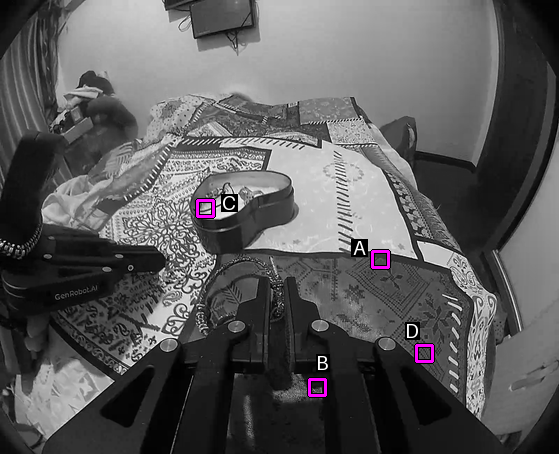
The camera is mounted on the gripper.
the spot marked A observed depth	5.8 inches
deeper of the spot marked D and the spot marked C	The spot marked C
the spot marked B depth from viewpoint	3.6 inches
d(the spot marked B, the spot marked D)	2.7 inches
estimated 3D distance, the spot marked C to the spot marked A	6.2 inches
